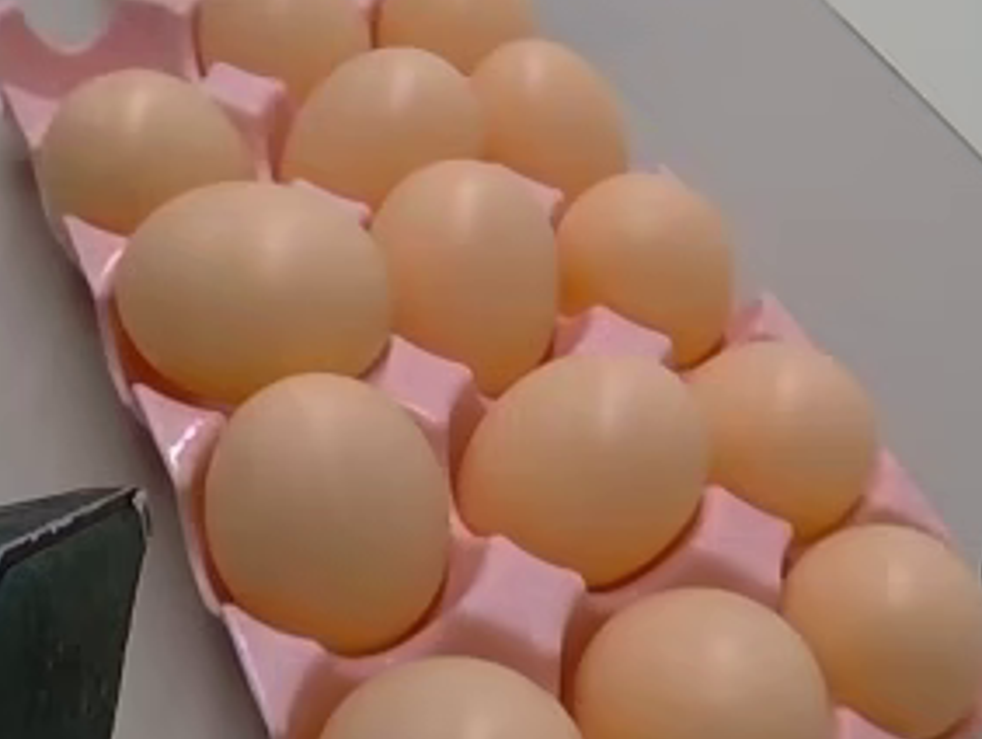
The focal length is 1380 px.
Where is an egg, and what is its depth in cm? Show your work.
Location: (245, 284)
Edges: (121, 317), (382, 256)
Size in pixels = sqrt((382 - 121)^2 + (317 - 256)^2) = 268 px
Physical size: about 4.8 cm
Distance = focal length * physical size / size in pixels = 1380 * 4.8 / 268 = 24.7 cm
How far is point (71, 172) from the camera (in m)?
0.26
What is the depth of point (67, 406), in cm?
27.6
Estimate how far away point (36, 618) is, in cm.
7.7
